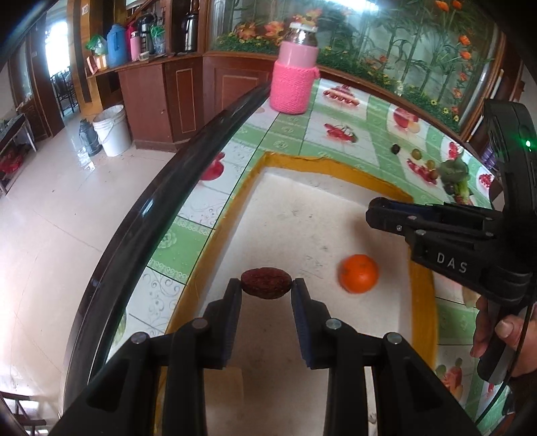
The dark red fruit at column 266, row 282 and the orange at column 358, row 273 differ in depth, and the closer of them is the dark red fruit.
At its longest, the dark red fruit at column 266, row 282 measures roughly 30 mm.
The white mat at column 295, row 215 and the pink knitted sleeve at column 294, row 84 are 253 mm apart.
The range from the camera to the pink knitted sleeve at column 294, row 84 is 290 mm.
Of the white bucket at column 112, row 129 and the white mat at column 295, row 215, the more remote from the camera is the white bucket.
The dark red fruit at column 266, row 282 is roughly 19 mm across.
